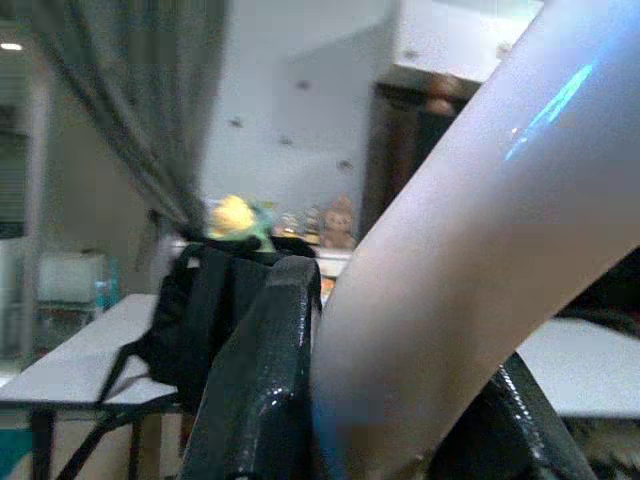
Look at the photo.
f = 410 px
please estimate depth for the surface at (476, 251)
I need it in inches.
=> 2.4
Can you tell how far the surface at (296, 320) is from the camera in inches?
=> 2.6
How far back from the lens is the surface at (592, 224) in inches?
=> 2.2
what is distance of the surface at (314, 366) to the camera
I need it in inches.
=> 2.5
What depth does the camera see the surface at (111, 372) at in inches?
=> 23.5
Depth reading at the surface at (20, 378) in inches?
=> 25.3
